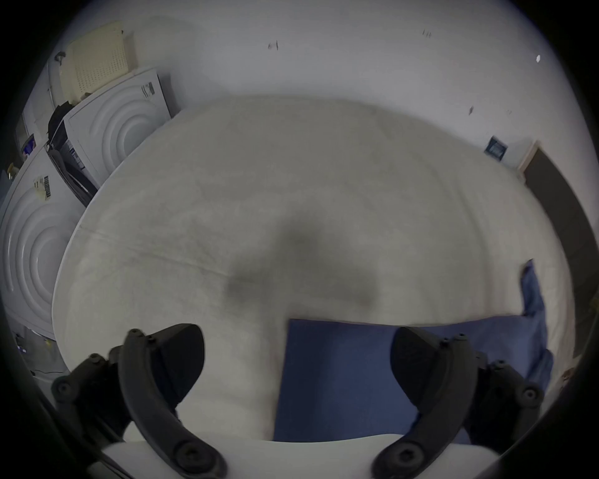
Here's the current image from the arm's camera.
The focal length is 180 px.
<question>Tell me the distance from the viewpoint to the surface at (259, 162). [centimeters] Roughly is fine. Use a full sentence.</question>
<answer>The surface at (259, 162) has a depth from the camera of 29 cm.</answer>
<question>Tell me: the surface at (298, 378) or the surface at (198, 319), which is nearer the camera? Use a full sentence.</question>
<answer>The nearer to the camera, of the surface at (298, 378) and the surface at (198, 319), is the surface at (298, 378).</answer>
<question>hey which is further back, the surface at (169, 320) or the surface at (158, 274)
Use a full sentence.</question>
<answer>In terms of distance to the camera, between the surface at (169, 320) and the surface at (158, 274) the larger belongs to the surface at (158, 274).</answer>
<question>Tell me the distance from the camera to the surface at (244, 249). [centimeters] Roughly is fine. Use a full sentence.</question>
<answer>Along the camera's viewing axis, the surface at (244, 249) is 20 cm out.</answer>
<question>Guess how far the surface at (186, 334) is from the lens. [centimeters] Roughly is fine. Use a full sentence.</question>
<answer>The surface at (186, 334) lies at roughly 7 cm from the camera.</answer>
